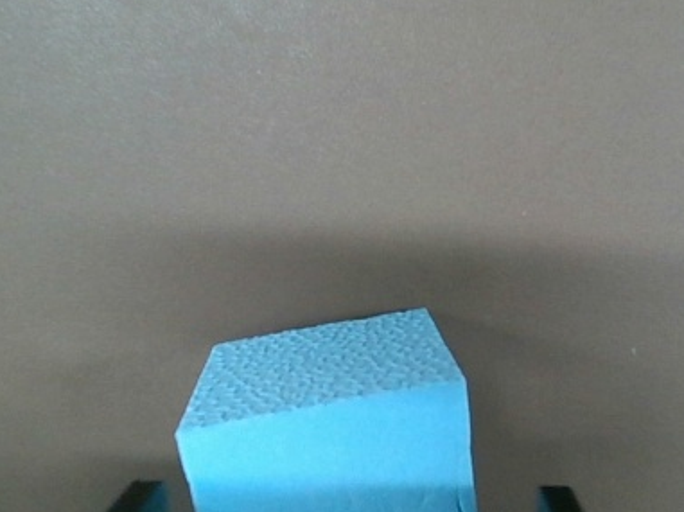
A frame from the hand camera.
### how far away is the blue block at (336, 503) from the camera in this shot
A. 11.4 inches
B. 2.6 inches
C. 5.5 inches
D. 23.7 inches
C

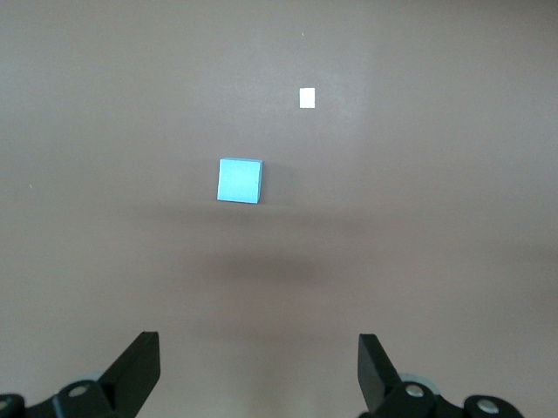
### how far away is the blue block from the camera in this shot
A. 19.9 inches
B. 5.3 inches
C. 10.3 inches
A

